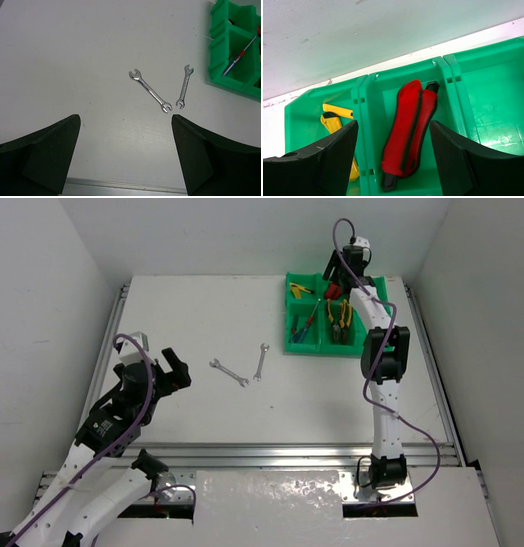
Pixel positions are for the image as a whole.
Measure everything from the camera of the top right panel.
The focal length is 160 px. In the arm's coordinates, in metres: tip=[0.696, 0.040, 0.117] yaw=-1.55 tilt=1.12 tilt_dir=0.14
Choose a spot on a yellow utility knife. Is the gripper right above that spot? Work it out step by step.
Yellow utility knife: pixel (334, 122)
Spot straight below the gripper: (406, 129)
Error right in the picture: about -0.133 m
Error up in the picture: about 0.019 m
Picture right, in the arm's axes = (cos(yaw), sin(yaw)) = (cos(-1.55), sin(-1.55)) = (0.021, -1.000)
Picture up, in the arm's axes = (-sin(yaw), cos(yaw)) = (1.000, 0.021)
Move = error right * picture right + error up * picture up = -0.133 * (0.021, -1.000) + 0.019 * (1.000, 0.021) = (0.016, 0.133) m
Goal = tip + move = (0.696, 0.040) + (0.016, 0.133) = (0.712, 0.173) m
Length of the move = sqrt(0.016^2 + 0.133^2) = 0.134 m
Lined up (within 0.02 m)? 0.134 >= 0.02, so no
